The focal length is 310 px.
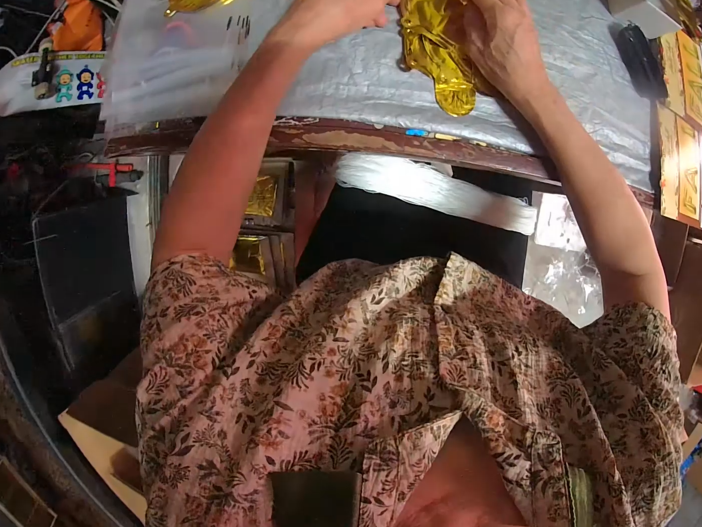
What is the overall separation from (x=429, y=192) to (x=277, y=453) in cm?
41.1

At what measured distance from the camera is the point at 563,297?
41.61 inches

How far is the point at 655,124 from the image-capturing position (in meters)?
0.238

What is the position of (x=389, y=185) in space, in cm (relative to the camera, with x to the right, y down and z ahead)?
(5.8, -11.7, 45.3)

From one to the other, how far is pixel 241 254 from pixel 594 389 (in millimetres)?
839

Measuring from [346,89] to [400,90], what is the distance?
0.176 feet

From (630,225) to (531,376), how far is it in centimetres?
17.6

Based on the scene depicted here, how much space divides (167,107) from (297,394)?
33.7 centimetres

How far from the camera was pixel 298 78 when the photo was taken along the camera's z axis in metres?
0.271

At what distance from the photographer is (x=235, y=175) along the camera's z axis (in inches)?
9.19

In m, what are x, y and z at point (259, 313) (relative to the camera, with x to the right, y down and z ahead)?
(-0.087, 0.047, 0.283)

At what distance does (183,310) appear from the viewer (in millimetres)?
205

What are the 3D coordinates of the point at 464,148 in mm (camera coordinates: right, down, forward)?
(107, -110, 267)

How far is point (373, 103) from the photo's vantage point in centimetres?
27.0

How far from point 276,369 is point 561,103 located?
0.344 m

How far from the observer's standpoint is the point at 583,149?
21.2cm

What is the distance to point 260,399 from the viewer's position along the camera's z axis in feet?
0.618

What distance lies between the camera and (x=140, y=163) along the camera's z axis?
91.1 cm
